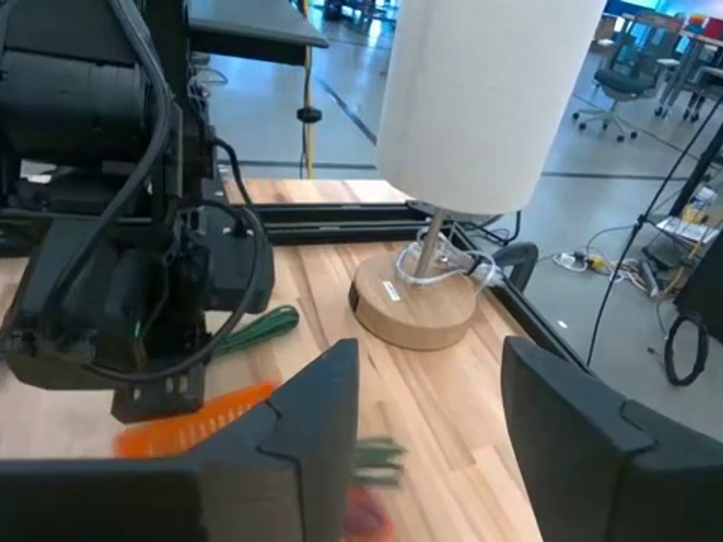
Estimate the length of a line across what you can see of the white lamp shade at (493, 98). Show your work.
True size ≈ 14.5 cm
Edge pixels: (387, 79), (562, 111)
Apparent size = √((562 - 387)² + (111 - 79)²) = 178 px
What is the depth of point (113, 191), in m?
0.240
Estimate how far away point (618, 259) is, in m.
2.758
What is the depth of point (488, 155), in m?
0.393
